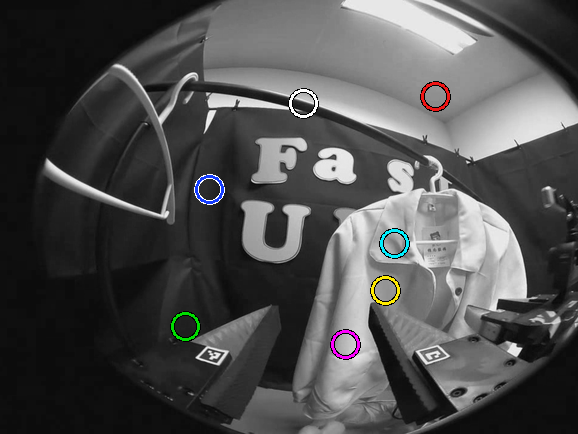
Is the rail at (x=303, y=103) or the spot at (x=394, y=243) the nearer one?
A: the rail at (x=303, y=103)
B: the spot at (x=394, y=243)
A
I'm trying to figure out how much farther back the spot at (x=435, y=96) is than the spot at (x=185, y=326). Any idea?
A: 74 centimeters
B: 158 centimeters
A
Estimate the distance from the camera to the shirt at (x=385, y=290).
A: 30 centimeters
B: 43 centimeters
A
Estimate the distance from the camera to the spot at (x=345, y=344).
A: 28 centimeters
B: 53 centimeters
A
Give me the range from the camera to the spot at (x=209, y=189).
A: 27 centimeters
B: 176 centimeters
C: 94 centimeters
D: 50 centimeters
C
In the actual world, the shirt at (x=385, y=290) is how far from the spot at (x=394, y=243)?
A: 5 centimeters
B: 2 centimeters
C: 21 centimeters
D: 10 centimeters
D
